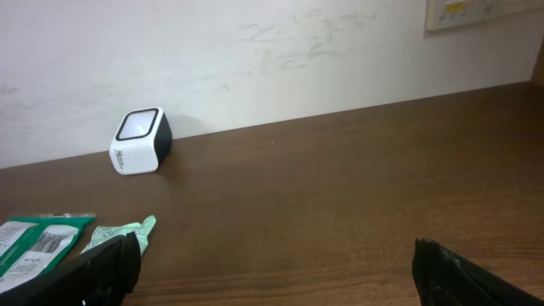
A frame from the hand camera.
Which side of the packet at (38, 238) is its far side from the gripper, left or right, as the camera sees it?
left
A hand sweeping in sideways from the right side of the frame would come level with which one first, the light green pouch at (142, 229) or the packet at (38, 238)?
the light green pouch
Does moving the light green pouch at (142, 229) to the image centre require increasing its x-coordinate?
yes
